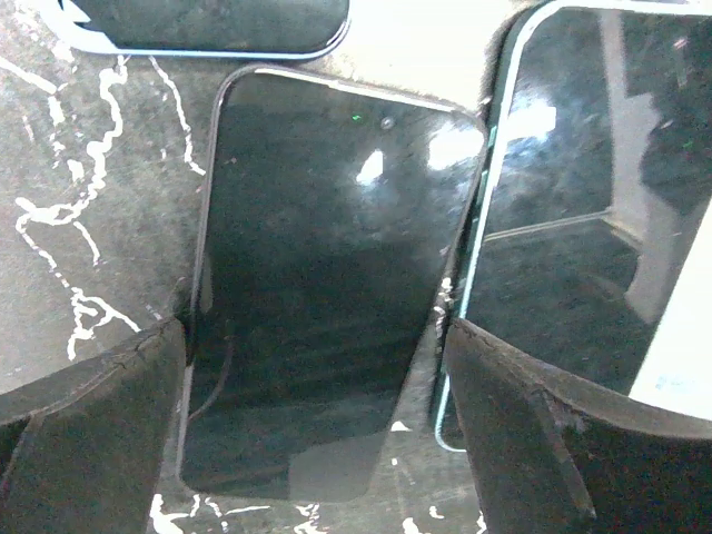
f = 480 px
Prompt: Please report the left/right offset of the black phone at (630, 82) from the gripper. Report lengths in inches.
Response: Best guess: 3.3 in to the right.

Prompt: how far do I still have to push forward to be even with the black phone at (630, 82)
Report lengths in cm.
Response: The black phone at (630, 82): 3.8 cm.

